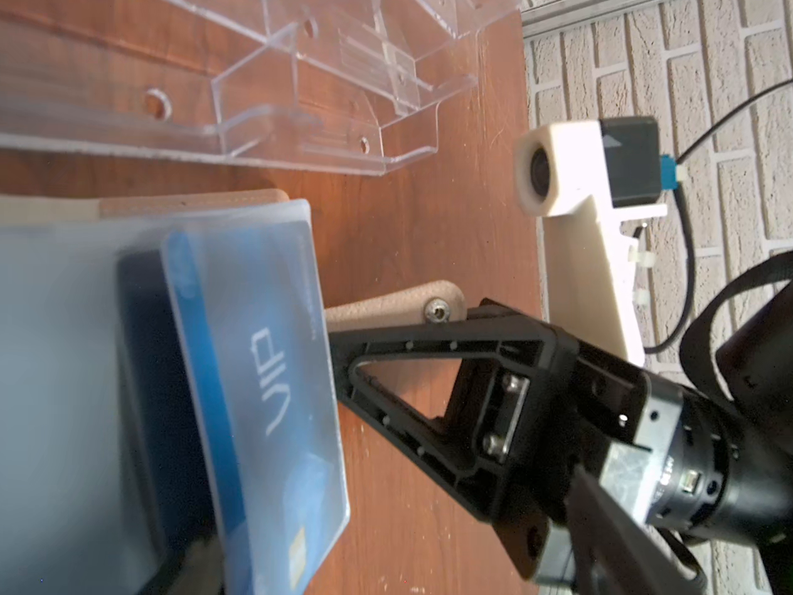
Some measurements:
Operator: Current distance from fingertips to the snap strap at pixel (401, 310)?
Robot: Roughly 67 millimetres.
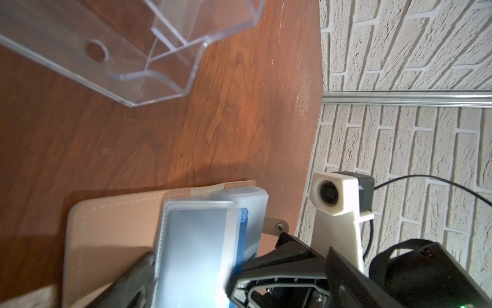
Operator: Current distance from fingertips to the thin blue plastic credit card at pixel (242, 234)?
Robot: Roughly 40 millimetres.
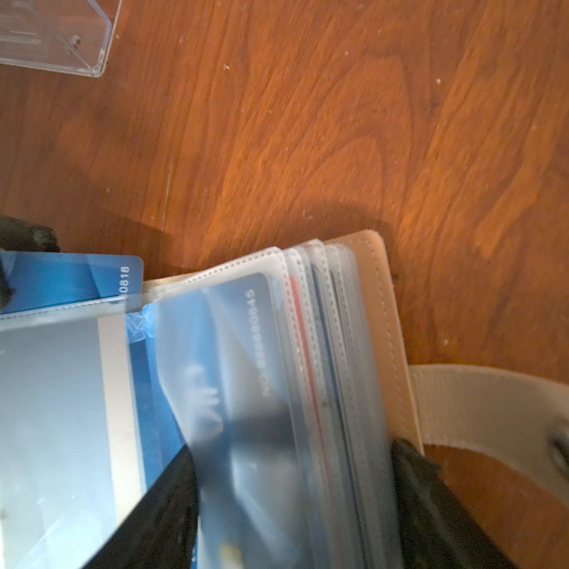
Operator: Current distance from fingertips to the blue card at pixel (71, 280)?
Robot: Roughly 90 millimetres.
